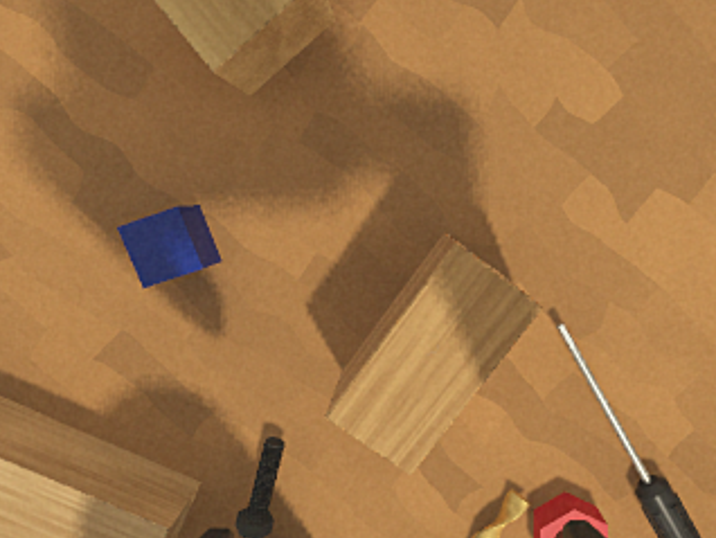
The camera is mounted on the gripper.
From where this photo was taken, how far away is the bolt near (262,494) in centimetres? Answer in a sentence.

In this image, the depth of the bolt near (262,494) is roughly 21.4 centimeters.

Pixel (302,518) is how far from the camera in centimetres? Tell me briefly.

From the lens, pixel (302,518) is about 22.5 centimeters away.

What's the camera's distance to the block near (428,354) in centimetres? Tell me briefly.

The depth at the block near (428,354) is 16.4 centimeters.

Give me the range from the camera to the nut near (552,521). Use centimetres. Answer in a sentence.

The nut near (552,521) appears at a camera distance of 20.3 centimeters.

